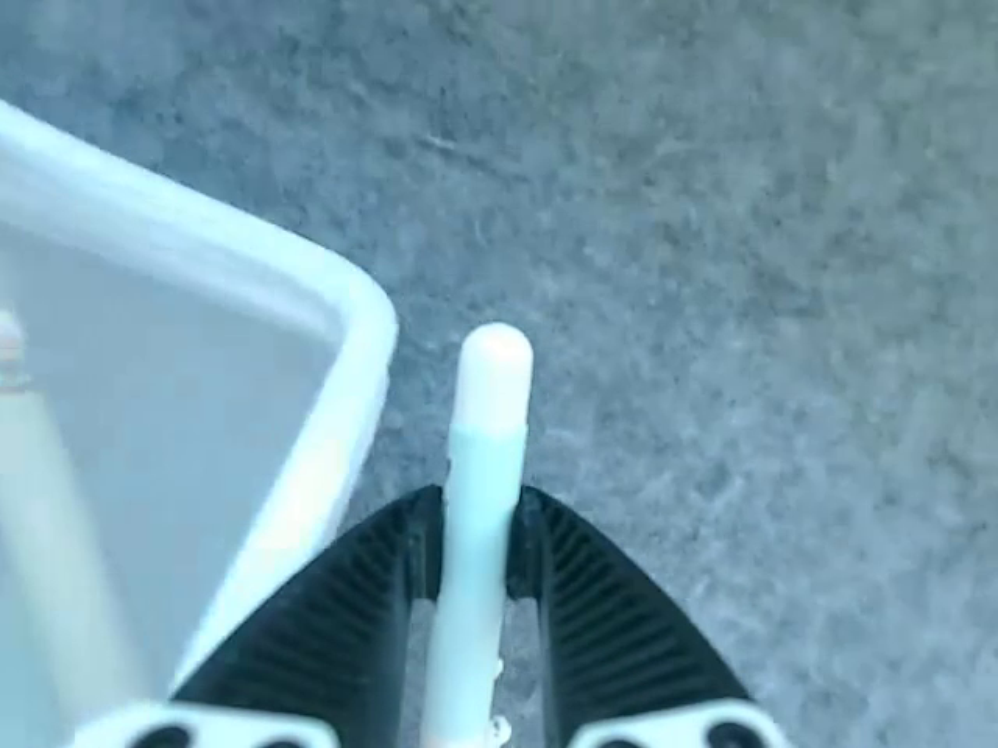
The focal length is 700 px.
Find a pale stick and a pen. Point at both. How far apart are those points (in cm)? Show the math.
Pale stick: pixel (39, 485), depth ~ 17.3 cm
Pen: pixel (487, 405), depth ~ 11.9 cm
Offset across the image ~ 11.5 cm
Depth offset = 17.3 - 11.9 = 5.4 cm
Total distance = sqrt(offset across the image**2 + depth offset**2) = sqrt(11.5**2 + 5.4**2) = 12.7 cm
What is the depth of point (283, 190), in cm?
16.8
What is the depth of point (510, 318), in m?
0.170
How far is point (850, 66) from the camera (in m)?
0.163
